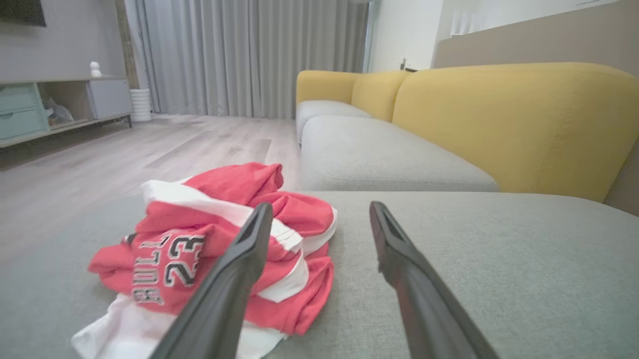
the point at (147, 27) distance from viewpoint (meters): 2.94
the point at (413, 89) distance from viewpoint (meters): 1.38
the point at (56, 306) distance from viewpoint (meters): 0.20
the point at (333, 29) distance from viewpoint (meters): 3.19
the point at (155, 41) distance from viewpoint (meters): 3.01
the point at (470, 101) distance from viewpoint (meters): 0.91
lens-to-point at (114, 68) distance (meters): 2.51
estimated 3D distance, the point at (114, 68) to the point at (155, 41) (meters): 0.79
